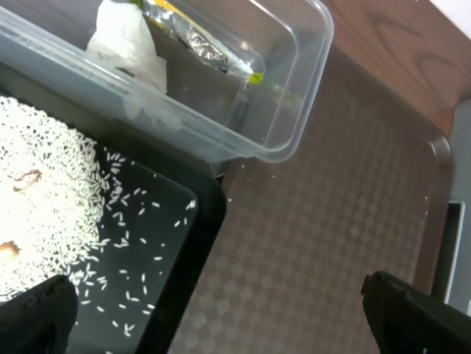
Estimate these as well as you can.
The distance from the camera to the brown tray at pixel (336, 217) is 0.36 meters.
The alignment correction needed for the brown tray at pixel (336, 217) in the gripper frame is 0.13 meters to the right and 0.12 meters down.
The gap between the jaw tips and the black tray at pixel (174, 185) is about 0.19 meters.
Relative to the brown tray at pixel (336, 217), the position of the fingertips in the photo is lower.
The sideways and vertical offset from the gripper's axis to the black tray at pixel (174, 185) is 0.04 meters to the left and 0.06 meters down.
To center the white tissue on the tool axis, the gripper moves 0.07 meters to the left and 0.06 meters up.
